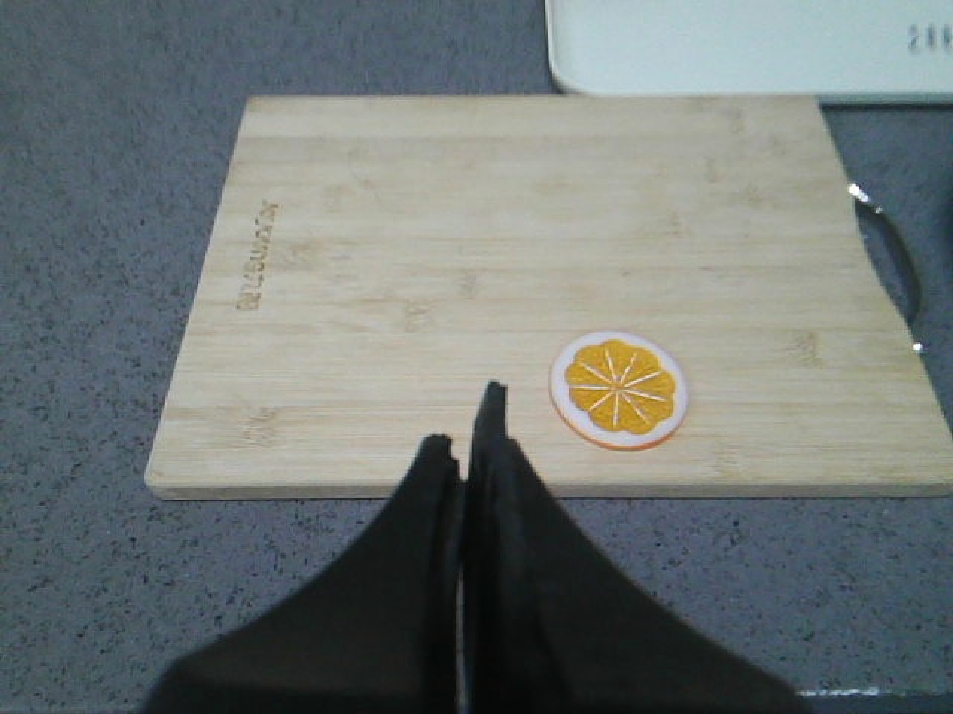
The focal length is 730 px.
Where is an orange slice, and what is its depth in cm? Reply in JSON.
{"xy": [617, 386], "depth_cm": 31.2}
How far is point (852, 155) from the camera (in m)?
0.43
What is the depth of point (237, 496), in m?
0.30
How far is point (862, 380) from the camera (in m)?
0.32
